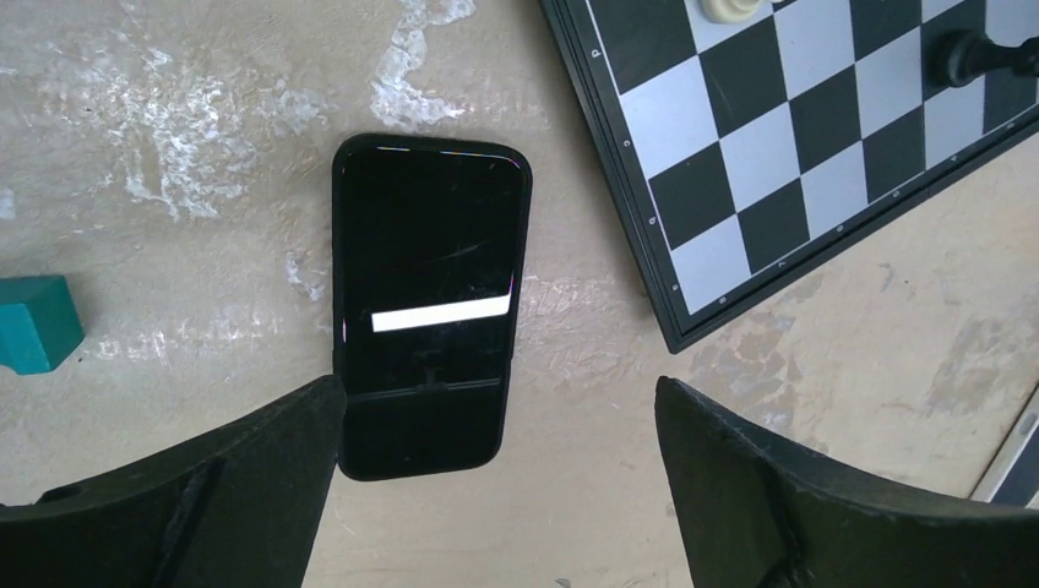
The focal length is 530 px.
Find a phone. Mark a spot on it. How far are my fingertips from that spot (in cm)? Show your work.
Where the fingertips would meet: at (499, 385), depth ≈ 14.8 cm
Phone: at (430, 195), depth ≈ 19.9 cm
Ahead = object depth − fingertip depth = 19.9 − 14.8 = 5.1 cm
Right of the fingertips ≈ -2.9 cm
Down from the fingertips ≈ -6.3 cm
Straight-line distance = √(ahead² + right² + down²) = √(5.1² + (-2.9)² + (-6.3)²) = 8.6 cm
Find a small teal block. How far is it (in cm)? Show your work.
Location: (41, 330)
Edge pixels: (42, 277), (42, 373)
Size in pixels = 373 − 277 = 96 px
True size ≈ 3.2 cm
Distance from the camera = focal length × true size ÷ size in pixels = 530 × 3.2 ÷ 96 = 17.7 cm
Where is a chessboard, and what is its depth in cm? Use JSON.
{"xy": [781, 125], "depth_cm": 22.3}
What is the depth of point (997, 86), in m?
0.254
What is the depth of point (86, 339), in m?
0.189
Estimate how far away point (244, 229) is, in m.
0.192
